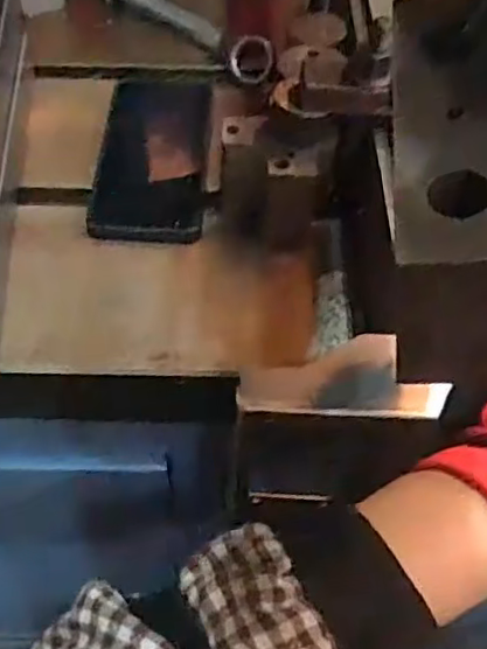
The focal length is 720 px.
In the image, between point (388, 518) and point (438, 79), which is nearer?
point (438, 79)

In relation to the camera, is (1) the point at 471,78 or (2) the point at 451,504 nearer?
(1) the point at 471,78

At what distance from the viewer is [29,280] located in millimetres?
463

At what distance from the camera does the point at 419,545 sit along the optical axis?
259 millimetres

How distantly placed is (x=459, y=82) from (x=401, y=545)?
0.170m

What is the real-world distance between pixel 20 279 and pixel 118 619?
28.1 centimetres

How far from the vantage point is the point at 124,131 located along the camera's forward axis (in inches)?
20.89

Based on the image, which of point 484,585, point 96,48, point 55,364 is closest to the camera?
point 484,585

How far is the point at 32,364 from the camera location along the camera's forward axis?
1.392 ft

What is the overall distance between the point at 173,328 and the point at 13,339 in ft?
0.321

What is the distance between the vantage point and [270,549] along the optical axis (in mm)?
255

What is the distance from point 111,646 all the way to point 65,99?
461 mm

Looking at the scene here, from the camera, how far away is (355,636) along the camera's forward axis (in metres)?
1.052

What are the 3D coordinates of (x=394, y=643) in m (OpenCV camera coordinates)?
(0.222, 0.471, 1.046)

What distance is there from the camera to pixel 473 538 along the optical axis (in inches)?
10.16

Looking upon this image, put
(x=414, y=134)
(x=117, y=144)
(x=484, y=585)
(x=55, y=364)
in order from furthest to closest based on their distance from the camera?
(x=117, y=144), (x=55, y=364), (x=484, y=585), (x=414, y=134)

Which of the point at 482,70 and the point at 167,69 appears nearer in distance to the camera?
the point at 482,70

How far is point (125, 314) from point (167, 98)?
0.621ft

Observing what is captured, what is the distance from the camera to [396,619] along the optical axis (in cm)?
104.7

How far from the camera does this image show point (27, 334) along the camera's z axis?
17.23 inches

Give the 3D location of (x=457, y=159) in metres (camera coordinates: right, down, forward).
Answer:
(0.040, -0.031, 0.138)

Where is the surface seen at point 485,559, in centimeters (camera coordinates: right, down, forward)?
(8.6, 8.4, 25.6)
